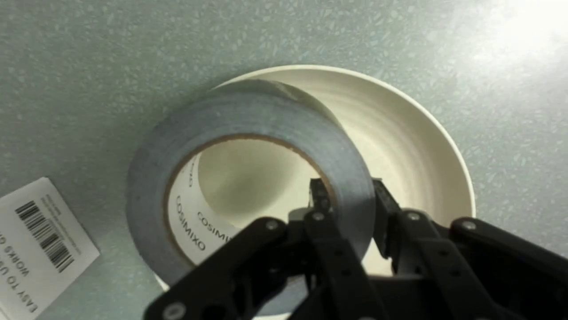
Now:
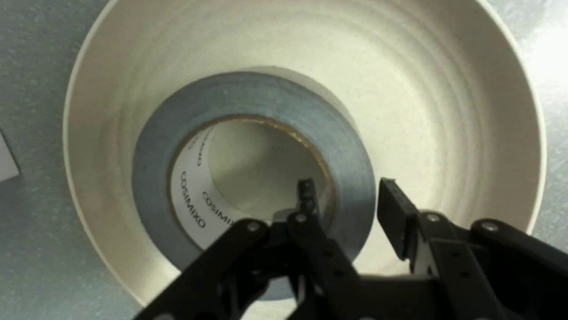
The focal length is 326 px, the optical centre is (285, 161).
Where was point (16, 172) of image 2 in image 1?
[97, 254]
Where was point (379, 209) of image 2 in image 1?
moved
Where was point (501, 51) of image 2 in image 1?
[429, 125]
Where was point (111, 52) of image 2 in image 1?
hidden
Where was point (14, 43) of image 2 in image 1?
[86, 162]
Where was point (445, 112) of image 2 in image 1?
[405, 159]
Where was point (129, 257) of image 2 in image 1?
hidden
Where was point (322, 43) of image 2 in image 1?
hidden
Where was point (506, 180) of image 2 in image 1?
[453, 201]
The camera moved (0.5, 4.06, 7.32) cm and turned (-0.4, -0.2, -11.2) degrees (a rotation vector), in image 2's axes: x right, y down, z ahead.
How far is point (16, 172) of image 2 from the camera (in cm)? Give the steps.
Match in image 1: (97, 254)
Lens distortion: small
Without the rotation = (97, 254) rotated by (0.4, 0.2, 11.2) degrees = (85, 213)
Parallax in x = 85 - 16 = 69 px
Pixels from centre = 85 - 285 = -200 px
Depth = (focal length * move right - pixels from centre * move ahead) / parallax = (326 * 0.5 - (-200) * 7.32) / 69 = (163 - (-1464)) / 69 = 1627 / 69 = 23.6 cm
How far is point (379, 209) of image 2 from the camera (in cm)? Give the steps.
Match in image 1: it moved, so can't triangulate
Depth: about 16.9 cm
